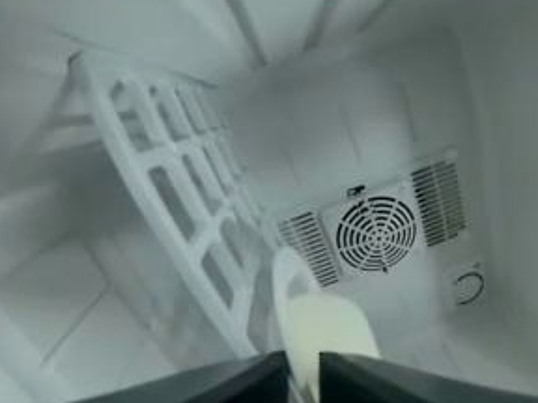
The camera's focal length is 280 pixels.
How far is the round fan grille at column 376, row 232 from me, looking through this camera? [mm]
About 264 mm.
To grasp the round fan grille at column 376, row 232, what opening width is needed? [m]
About 0.079 m.
